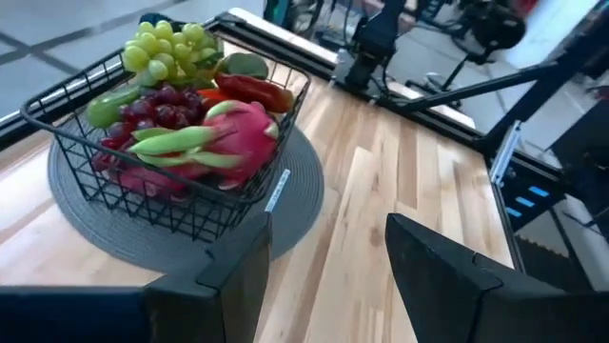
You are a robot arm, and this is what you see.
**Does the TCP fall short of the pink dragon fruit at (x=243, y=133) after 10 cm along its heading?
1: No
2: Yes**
2

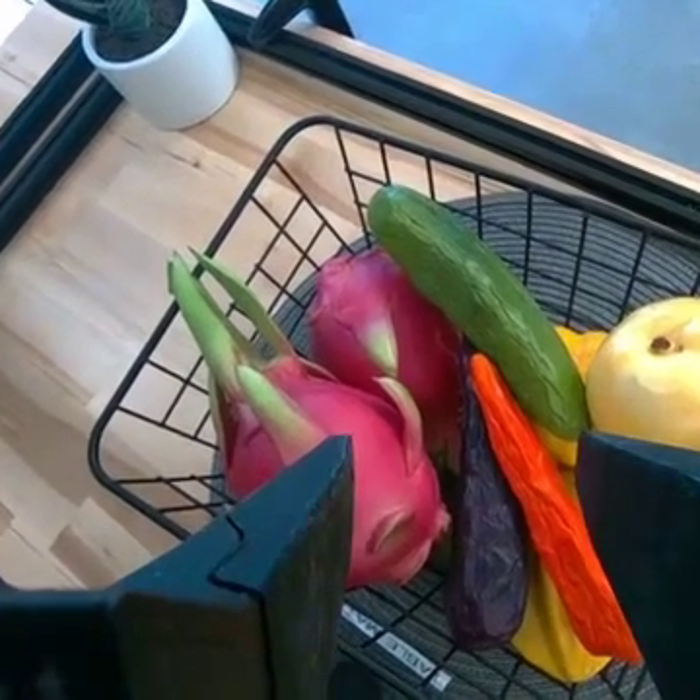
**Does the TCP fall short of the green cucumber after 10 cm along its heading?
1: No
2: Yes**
2

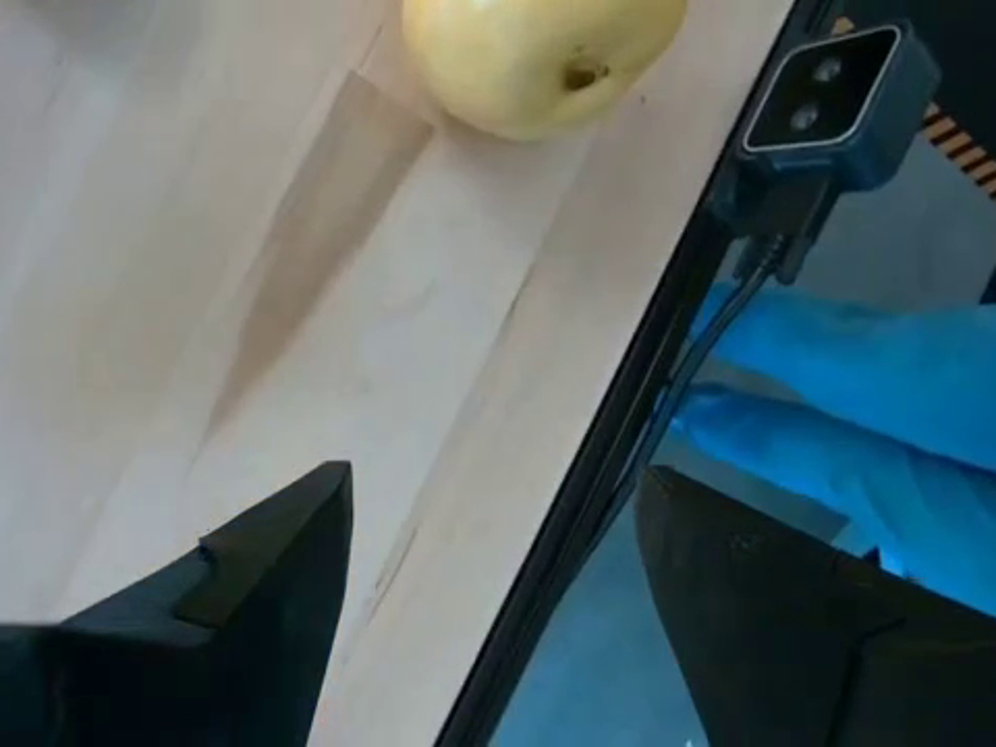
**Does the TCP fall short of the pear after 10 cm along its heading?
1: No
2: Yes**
1

